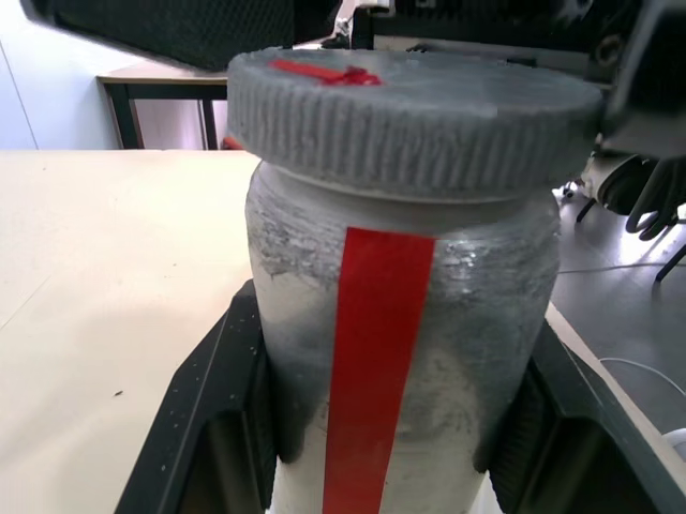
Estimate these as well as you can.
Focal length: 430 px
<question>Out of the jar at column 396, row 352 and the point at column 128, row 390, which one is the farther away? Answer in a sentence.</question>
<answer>In terms of distance to the camera, between the jar at column 396, row 352 and the point at column 128, row 390 the larger belongs to the point at column 128, row 390.</answer>
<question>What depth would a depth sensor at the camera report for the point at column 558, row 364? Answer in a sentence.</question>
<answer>The depth of the point at column 558, row 364 is 64 mm.</answer>
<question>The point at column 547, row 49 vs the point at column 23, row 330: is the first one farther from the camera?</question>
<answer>nope</answer>
